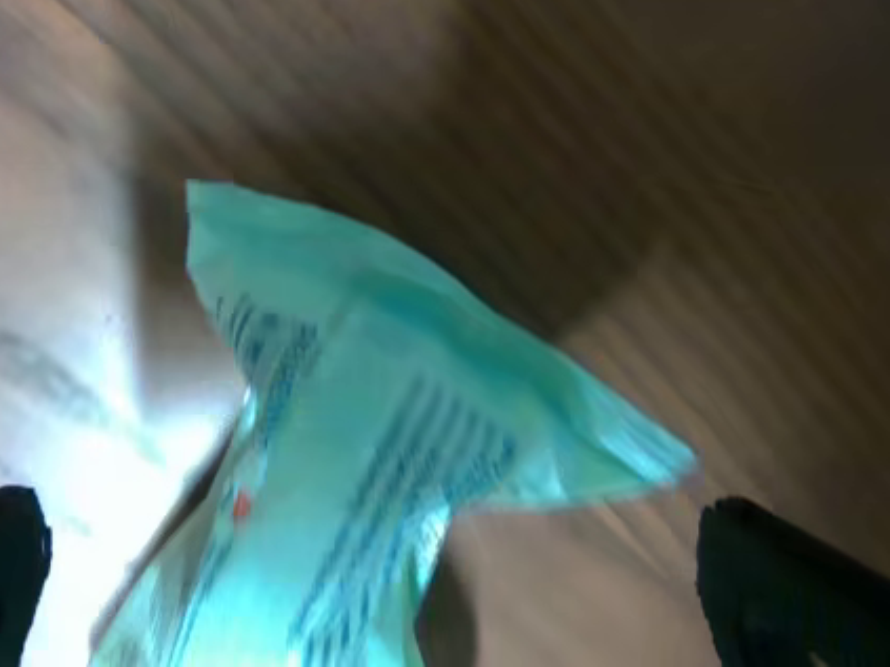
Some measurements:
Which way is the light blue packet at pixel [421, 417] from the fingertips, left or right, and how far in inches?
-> right 0.3 inches
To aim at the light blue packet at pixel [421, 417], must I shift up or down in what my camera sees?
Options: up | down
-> up
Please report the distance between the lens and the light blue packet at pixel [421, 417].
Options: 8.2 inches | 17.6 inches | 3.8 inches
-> 3.8 inches
